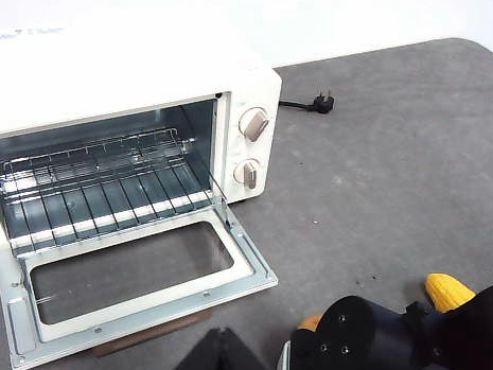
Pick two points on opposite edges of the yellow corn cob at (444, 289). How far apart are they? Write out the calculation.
True span ~ 3.7 cm
Edges: (431, 297), (459, 281)
Span in pixels = sqrt((459 - 431)**2 + (297 - 281)**2) = 32 px
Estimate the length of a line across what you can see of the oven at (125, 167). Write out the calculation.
True span ~ 35.8 cm
Edges: (80, 32), (175, 318)
Span in pixels = sqrt((175 - 80)**2 + (318 - 32)**2) = 301 px
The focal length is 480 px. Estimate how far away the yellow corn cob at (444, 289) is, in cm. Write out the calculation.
Depth = focal length * true span / span in pixels = 480 * 3.7 / 32 = 55.5 cm
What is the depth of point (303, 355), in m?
0.375
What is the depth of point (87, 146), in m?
0.676
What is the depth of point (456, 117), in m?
0.878
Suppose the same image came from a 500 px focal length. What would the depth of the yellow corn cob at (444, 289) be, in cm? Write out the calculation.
Depth = focal length * true span / span in pixels = 500 * 3.7 / 32 = 57.8 cm
